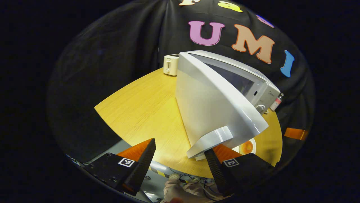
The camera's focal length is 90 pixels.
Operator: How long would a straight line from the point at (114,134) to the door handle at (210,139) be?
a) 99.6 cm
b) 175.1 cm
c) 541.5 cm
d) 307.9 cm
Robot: a
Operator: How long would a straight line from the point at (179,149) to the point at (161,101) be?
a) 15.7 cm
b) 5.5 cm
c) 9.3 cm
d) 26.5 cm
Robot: d
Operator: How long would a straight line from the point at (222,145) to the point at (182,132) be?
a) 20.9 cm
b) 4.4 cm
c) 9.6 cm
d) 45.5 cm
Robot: a
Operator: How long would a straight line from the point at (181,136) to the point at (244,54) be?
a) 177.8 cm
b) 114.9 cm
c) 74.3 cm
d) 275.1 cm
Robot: c
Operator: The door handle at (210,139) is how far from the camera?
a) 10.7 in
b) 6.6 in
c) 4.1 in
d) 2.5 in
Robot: c
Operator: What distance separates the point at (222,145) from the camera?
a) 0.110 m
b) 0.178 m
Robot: a
